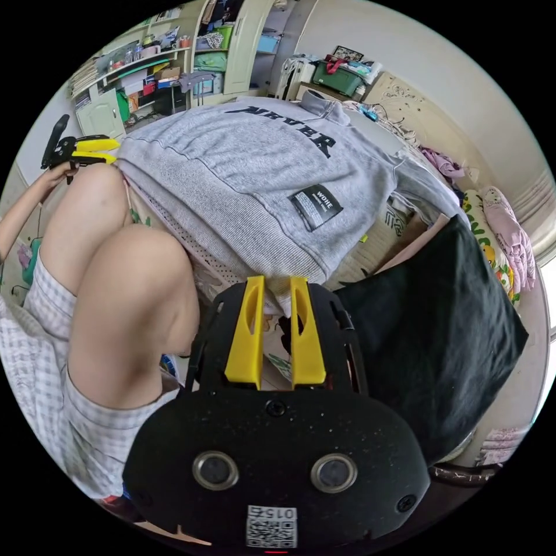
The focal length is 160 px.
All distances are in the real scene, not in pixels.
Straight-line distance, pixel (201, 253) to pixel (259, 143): 27.8 centimeters.
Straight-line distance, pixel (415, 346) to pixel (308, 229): 21.1 centimeters.
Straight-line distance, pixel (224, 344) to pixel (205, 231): 18.2 centimeters.
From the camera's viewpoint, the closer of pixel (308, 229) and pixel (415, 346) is pixel (415, 346).
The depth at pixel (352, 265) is 26.9 centimeters.
